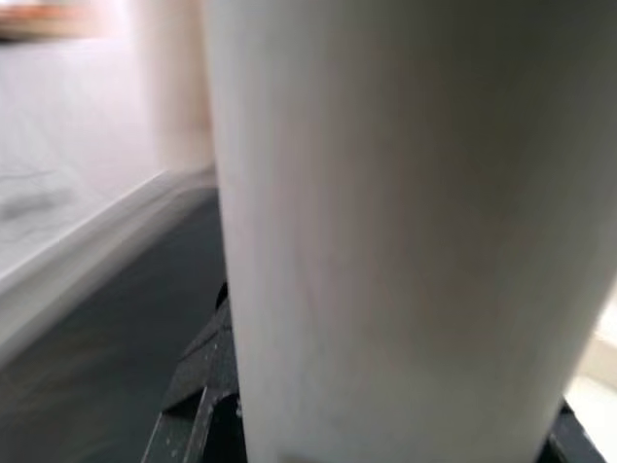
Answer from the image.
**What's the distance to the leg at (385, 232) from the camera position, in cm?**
approx. 5 centimeters

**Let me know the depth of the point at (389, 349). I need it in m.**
approx. 0.05 meters

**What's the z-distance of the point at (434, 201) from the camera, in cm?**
approx. 5 centimeters

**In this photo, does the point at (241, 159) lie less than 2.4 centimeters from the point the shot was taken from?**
no

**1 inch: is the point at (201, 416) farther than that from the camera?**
yes

